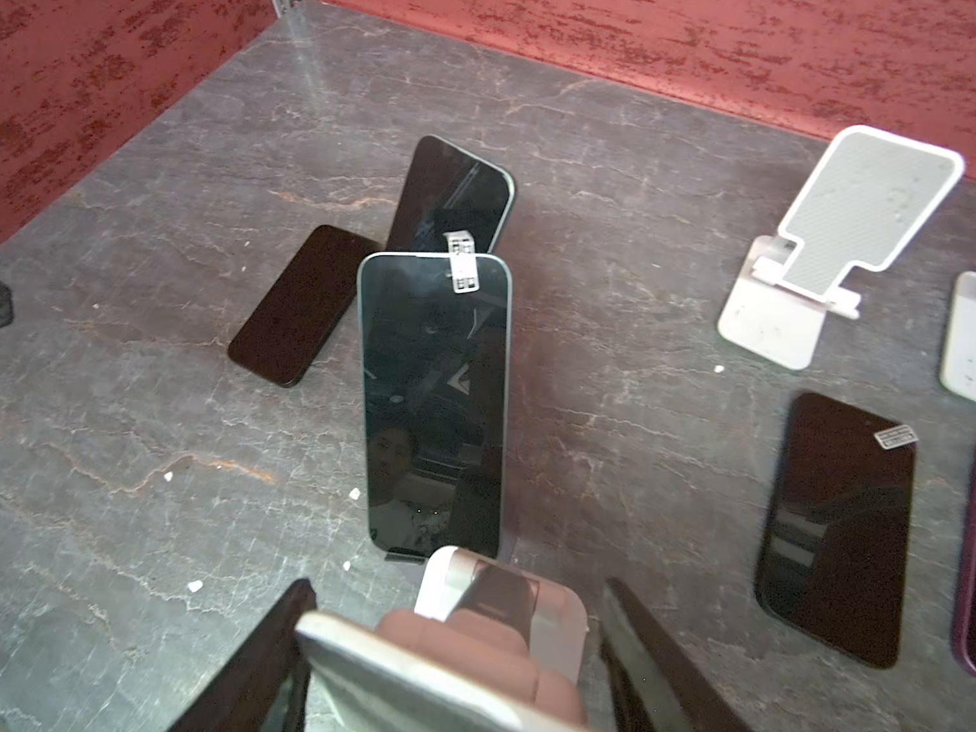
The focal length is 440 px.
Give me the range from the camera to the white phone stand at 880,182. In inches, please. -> 10.6 in
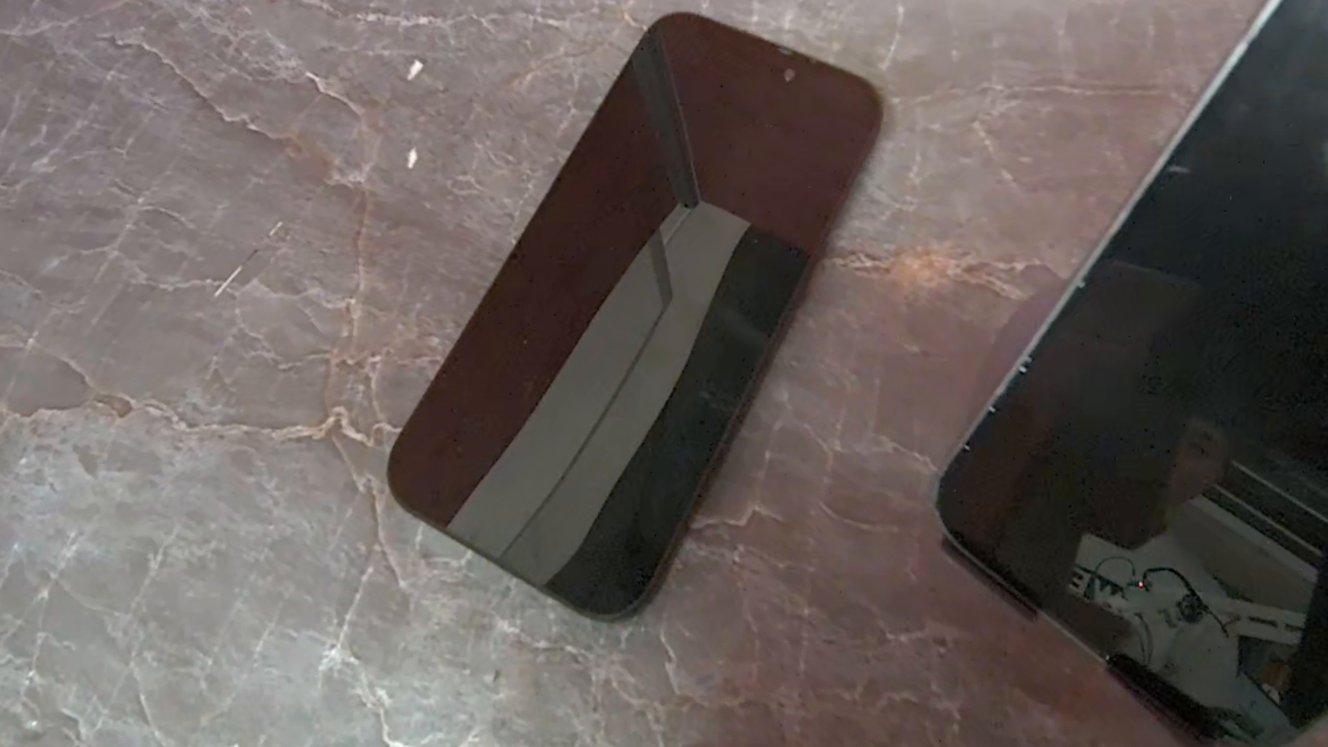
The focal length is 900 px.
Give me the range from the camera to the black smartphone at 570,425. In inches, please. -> 8.4 in
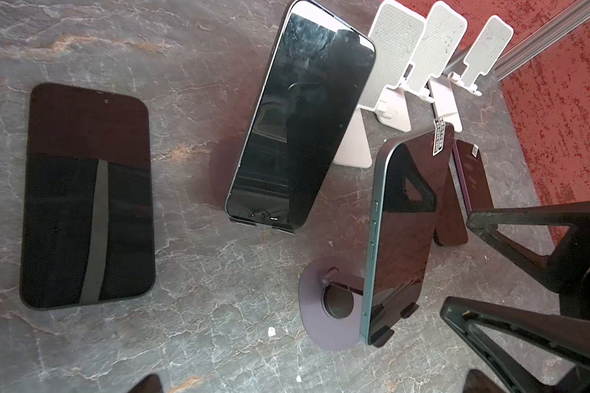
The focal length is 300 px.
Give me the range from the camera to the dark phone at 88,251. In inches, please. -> 7.9 in
